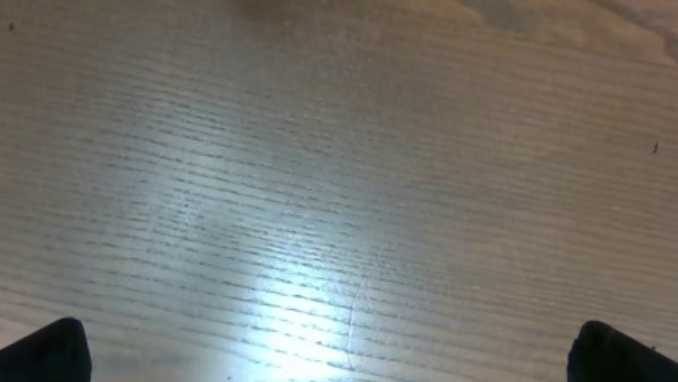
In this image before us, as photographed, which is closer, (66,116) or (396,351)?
(66,116)

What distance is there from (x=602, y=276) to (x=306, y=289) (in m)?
0.149

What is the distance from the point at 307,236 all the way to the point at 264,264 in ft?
0.082

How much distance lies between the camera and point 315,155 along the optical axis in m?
0.223

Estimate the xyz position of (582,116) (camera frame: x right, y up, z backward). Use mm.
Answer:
(109, 34, -228)

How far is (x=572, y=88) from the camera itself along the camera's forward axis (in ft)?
0.731

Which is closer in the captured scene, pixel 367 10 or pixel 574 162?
pixel 367 10

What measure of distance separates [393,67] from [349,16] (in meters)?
0.028

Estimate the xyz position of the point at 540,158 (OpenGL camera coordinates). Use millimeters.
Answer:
(92, 15, -233)

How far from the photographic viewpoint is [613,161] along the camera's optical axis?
0.237 meters

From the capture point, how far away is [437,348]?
0.869 ft

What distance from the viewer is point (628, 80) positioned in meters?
0.224

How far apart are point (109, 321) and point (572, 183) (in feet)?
0.755

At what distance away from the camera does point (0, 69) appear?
0.199m

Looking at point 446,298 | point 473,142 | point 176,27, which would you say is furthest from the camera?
point 446,298

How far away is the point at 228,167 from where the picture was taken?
0.222 m

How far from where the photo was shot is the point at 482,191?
0.775 ft

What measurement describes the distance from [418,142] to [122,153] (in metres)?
0.129

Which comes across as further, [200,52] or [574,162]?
[574,162]

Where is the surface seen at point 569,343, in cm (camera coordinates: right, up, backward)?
(12.1, -8.0, -27.1)

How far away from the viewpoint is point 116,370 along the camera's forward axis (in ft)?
0.831

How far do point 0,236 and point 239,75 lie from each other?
13.2 centimetres

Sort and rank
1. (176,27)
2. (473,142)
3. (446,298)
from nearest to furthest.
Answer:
1. (176,27)
2. (473,142)
3. (446,298)
